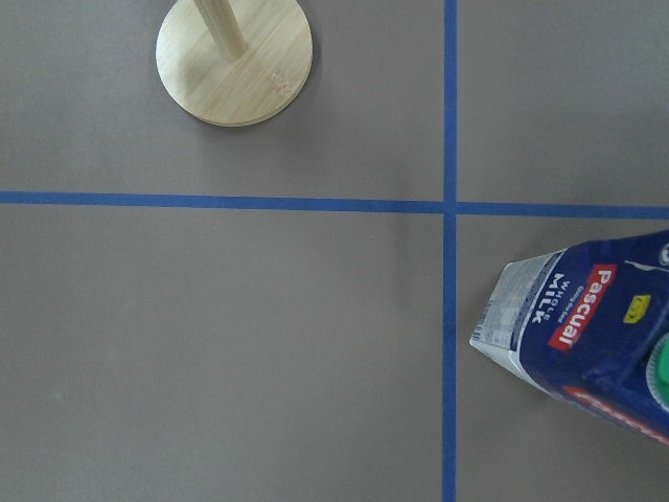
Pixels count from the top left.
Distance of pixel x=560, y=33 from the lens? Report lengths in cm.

About 39.2 cm.

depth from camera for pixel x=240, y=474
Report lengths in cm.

About 36.6 cm.

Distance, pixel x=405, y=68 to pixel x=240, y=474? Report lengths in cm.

About 34.2 cm.

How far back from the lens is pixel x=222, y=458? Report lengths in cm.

About 36.7 cm.

